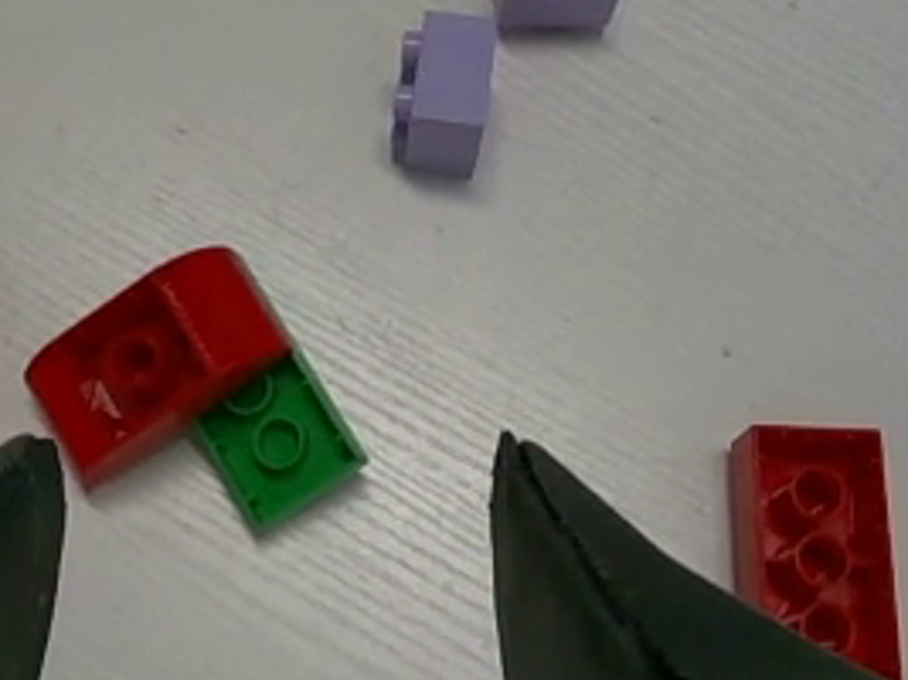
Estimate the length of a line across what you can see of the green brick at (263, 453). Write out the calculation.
Real size ≈ 3.2 cm
Opposite edges: (225, 479), (333, 407)
Apparent size = √((333 − 225)² + (479 − 407)²) = 130 px
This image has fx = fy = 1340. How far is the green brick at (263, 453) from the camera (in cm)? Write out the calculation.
Depth = focal length × real size ÷ apparent size = 1340 × 3.2 ÷ 130 = 33.0 cm
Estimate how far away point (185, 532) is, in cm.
33.6
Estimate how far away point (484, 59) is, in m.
0.343
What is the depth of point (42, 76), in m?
0.376
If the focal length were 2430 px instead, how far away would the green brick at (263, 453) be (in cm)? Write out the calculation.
Depth = focal length × real size ÷ apparent size = 2430 × 3.2 ÷ 130 = 59.8 cm
